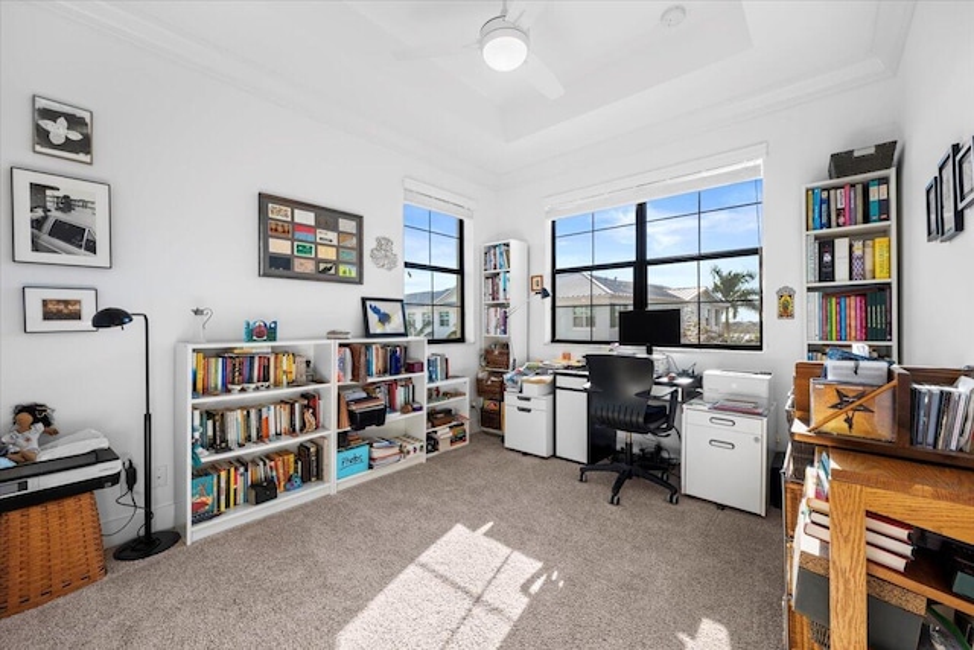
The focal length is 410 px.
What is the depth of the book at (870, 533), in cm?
93.3
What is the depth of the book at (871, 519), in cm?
93.6
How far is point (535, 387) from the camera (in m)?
3.71
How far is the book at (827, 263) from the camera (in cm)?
268.2
